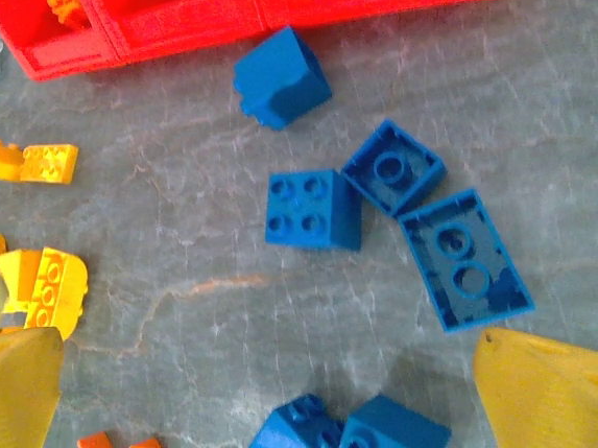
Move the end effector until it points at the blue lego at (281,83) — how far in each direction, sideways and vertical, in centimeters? Right 0.6 centimeters, up 3.3 centimeters
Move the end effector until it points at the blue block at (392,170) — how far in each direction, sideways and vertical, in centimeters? Right 5.6 centimeters, up 0.1 centimeters
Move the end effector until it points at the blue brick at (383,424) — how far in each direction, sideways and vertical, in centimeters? Right 4.2 centimeters, down 6.9 centimeters
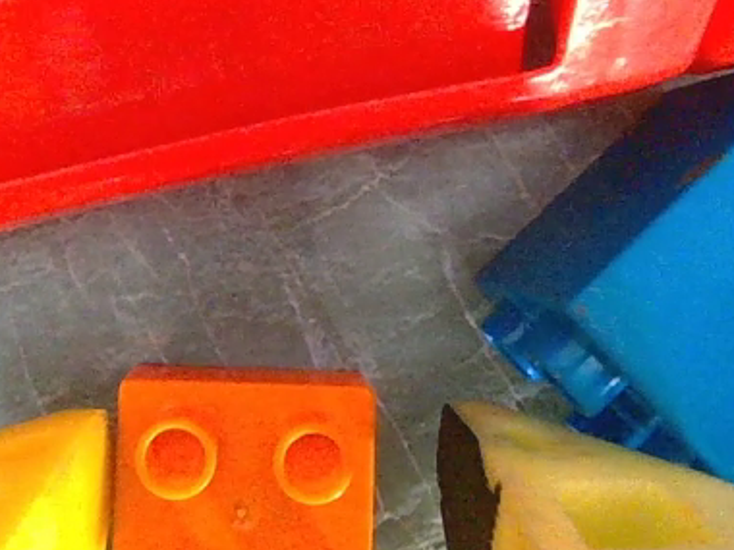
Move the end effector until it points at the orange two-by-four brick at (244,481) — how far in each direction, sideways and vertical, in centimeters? Left 0.3 centimeters, down 0.1 centimeters
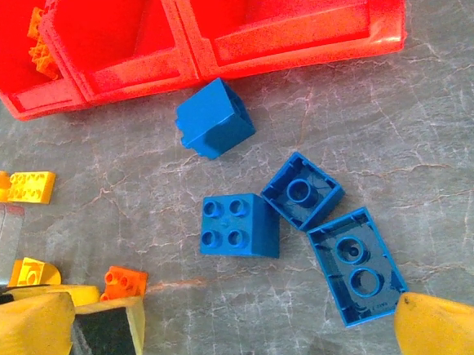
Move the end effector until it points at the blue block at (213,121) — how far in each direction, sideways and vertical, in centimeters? Left 1.3 centimeters, up 2.3 centimeters
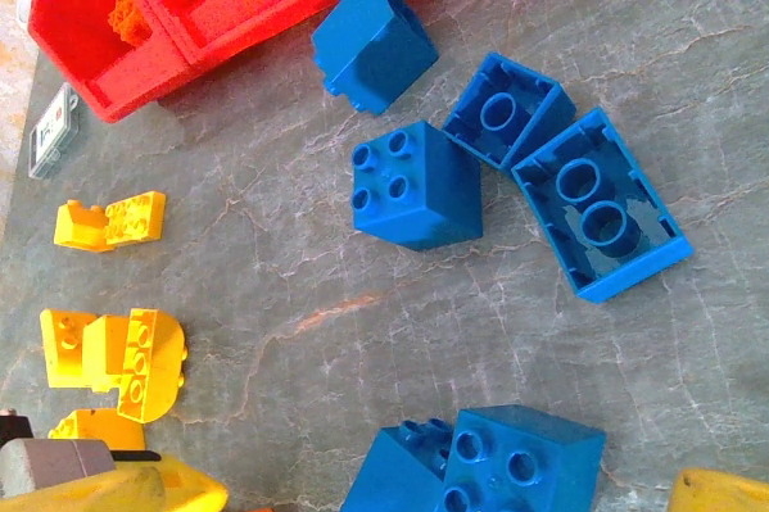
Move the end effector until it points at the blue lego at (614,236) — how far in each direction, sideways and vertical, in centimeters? Right 5.8 centimeters, up 2.6 centimeters
